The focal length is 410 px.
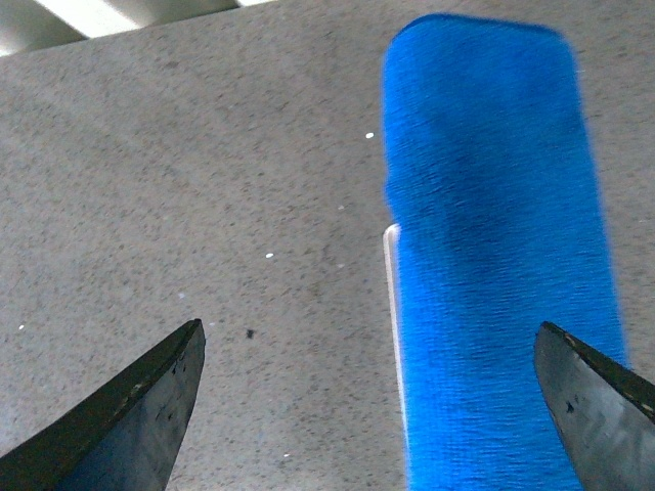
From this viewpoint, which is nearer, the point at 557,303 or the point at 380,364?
the point at 557,303

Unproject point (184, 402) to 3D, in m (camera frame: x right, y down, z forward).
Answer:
(-0.031, 0.033, 0.089)

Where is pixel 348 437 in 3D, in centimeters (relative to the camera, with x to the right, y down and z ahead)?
(1.6, 13.6, 29.8)

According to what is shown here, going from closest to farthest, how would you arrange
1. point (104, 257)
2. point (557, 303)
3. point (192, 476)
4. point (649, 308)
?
point (557, 303)
point (649, 308)
point (192, 476)
point (104, 257)

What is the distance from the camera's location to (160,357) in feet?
0.271

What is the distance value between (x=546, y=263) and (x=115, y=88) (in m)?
0.387

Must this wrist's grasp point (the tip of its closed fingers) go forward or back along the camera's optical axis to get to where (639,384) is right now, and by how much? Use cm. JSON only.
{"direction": "back", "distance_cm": 2.4}

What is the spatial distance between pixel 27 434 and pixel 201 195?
0.256 m

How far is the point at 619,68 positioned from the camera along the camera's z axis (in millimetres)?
290

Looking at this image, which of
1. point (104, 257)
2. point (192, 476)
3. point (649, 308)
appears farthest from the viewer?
point (104, 257)

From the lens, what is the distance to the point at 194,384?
9.6 centimetres

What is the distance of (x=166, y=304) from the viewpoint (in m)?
0.338

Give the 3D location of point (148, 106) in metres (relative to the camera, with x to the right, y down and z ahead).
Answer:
(-0.160, -0.130, 0.365)

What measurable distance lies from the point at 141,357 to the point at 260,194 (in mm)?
259

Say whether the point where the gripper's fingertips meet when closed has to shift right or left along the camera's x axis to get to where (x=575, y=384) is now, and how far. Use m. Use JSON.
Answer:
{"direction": "right", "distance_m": 0.043}

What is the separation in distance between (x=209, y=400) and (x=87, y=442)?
281mm

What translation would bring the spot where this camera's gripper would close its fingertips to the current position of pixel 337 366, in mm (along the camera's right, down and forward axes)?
(-1, 65, 203)

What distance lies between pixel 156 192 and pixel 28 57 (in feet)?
0.694

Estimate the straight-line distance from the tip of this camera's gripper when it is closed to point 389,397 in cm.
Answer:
21.4

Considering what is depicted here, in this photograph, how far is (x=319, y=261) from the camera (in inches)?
12.44

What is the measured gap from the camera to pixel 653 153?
0.279m

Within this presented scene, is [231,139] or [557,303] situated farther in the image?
[231,139]

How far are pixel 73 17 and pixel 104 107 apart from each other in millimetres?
86

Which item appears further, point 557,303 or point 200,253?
point 200,253

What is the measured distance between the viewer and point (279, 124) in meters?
0.336

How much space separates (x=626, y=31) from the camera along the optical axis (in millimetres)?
292

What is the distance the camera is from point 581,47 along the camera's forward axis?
29.7 cm
